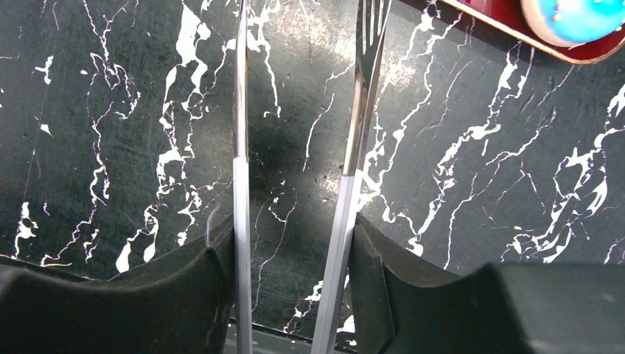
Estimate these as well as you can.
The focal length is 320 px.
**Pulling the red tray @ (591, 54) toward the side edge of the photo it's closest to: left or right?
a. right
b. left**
a

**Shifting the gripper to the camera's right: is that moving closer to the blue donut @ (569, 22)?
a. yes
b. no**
a

